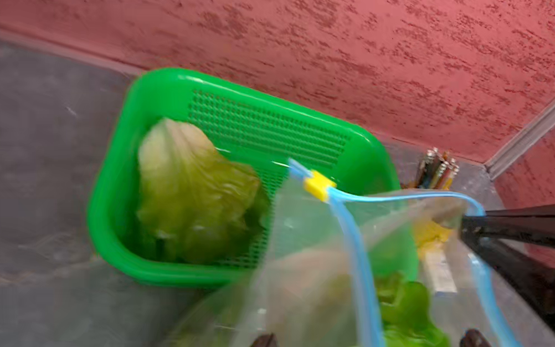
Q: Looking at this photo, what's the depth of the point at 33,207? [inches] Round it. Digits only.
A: 18
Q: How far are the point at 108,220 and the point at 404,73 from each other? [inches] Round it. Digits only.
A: 21
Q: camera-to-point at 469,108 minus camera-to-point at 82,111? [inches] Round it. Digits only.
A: 8
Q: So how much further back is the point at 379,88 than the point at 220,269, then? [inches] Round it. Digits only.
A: 13
